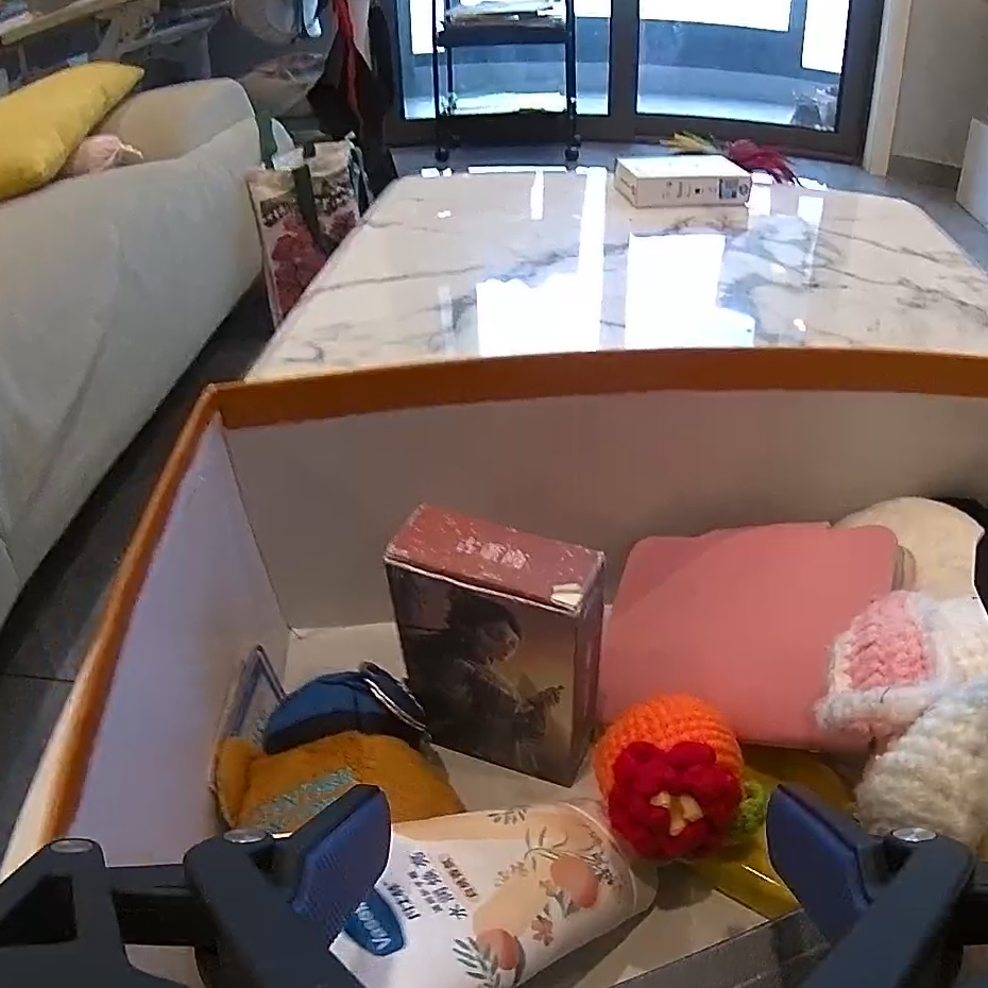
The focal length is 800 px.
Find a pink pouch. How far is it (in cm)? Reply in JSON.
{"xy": [735, 616], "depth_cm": 23.9}
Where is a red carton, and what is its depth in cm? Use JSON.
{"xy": [499, 612], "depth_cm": 20.0}
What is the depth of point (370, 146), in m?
1.54
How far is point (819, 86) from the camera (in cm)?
224.2
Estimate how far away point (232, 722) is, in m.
0.22
